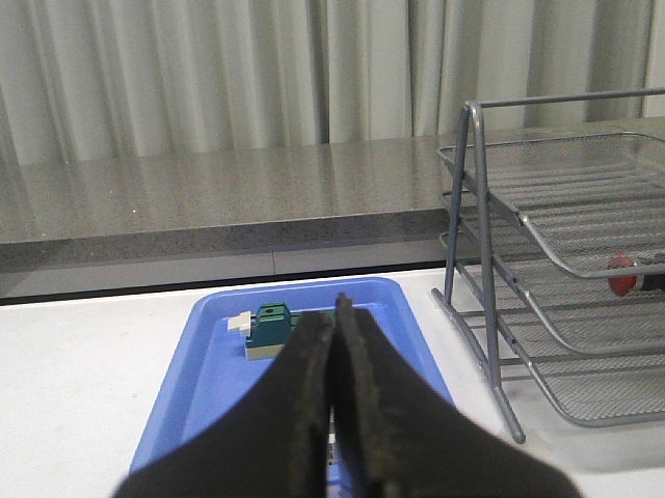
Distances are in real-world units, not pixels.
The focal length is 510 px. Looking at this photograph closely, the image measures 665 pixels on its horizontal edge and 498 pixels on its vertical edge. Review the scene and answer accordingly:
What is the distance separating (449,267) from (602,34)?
829 mm

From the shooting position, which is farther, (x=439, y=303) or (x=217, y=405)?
(x=439, y=303)

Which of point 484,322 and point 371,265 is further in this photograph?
point 371,265

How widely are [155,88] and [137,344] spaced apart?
750 mm

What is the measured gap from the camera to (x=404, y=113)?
47.51 inches

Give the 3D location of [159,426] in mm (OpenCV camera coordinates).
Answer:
(-148, 172, 438)

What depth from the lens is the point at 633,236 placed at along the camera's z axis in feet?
1.39

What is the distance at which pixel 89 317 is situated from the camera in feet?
2.27

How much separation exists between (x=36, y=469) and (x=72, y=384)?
12.3 centimetres

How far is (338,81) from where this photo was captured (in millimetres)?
1181

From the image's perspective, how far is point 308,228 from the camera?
74.2 centimetres

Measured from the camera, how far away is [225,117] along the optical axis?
1227 millimetres

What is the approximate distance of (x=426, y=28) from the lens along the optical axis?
114.5 cm

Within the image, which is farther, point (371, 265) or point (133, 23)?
point (133, 23)

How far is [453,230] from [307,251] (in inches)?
9.64

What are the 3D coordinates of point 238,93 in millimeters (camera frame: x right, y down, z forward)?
(-221, -308, 1190)

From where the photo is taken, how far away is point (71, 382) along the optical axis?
1.833 ft

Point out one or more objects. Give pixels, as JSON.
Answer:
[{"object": "rack", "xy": [550, 270]}]
